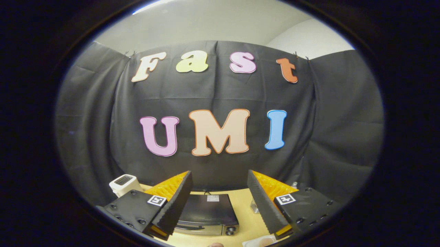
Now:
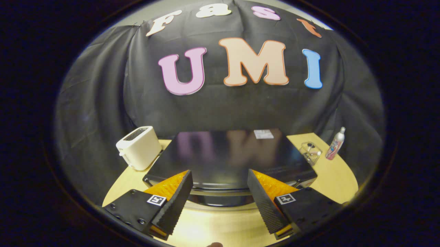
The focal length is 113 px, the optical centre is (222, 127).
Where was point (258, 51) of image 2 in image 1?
[222, 123]
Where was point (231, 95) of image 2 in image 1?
[198, 160]
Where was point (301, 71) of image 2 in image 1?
[262, 135]
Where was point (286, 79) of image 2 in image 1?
[246, 147]
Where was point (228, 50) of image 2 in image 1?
[196, 124]
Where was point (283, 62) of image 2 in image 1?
[245, 132]
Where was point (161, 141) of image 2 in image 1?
[142, 185]
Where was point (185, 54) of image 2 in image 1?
[162, 120]
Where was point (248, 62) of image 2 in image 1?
[212, 136]
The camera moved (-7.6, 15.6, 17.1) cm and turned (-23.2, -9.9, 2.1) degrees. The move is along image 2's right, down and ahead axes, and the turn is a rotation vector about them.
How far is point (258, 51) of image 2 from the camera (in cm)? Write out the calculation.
In image 1: (222, 123)
Lens distortion: too large to triangulate
Depth: about 43.5 cm
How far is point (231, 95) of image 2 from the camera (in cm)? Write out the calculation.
In image 1: (198, 160)
Lens distortion: too large to triangulate
Depth: about 57.6 cm
